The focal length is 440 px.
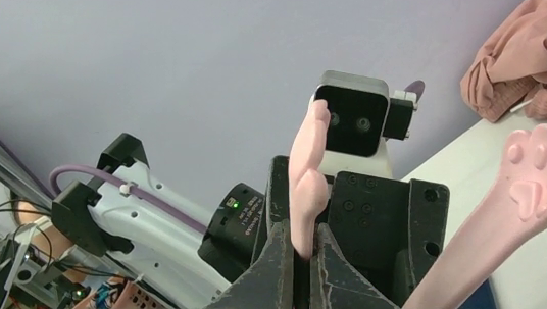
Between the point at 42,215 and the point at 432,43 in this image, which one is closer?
the point at 432,43

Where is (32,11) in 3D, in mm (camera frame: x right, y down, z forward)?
(-381, -226, 746)

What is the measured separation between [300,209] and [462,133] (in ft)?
2.647

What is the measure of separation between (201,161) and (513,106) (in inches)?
22.38

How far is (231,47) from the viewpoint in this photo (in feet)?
2.537

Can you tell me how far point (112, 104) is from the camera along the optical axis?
80.8 cm

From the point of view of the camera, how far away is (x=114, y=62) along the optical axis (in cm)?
78.0

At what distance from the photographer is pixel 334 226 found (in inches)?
8.93

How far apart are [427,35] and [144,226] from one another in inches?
23.80

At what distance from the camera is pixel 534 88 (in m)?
0.685

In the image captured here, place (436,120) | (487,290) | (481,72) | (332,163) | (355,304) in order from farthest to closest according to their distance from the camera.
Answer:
(436,120) > (481,72) > (487,290) > (332,163) > (355,304)

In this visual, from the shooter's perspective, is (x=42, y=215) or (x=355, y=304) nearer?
(x=355, y=304)

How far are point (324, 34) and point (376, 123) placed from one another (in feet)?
1.814

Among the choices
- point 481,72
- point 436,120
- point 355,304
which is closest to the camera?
point 355,304

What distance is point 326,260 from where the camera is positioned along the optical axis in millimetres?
102

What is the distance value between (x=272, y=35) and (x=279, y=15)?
0.033m

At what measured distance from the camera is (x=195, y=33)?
763 millimetres

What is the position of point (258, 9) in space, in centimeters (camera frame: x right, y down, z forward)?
(-2.2, -23.9, 75.1)

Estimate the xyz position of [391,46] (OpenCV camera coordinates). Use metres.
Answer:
(0.210, -0.190, 0.776)

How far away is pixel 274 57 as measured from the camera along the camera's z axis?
30.76 inches

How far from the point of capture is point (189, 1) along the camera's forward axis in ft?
2.440

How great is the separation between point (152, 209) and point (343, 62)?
499 millimetres
